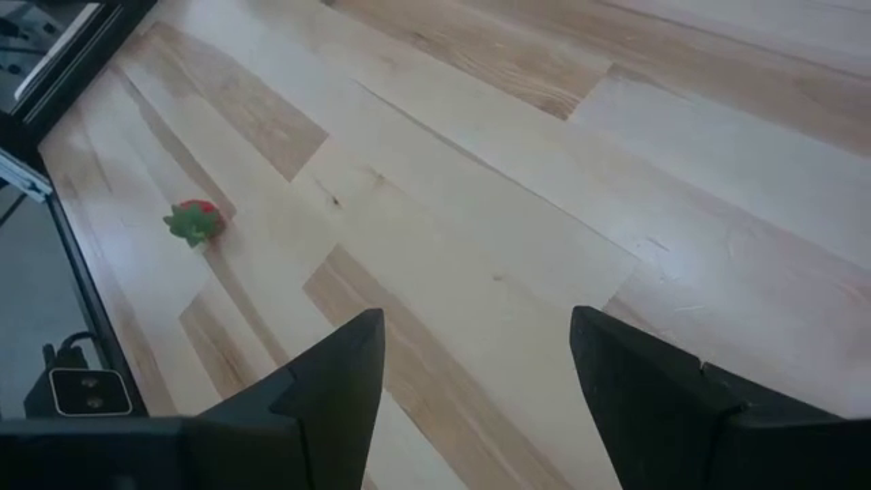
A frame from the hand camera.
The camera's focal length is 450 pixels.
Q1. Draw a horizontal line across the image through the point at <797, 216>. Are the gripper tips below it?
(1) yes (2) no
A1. (1)

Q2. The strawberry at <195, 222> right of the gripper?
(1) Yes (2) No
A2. (2)

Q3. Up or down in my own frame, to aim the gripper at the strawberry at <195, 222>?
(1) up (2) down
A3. (2)

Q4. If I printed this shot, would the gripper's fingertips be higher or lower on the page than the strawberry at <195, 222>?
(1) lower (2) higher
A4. (1)

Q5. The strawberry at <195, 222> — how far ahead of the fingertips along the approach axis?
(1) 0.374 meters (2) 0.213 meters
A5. (2)

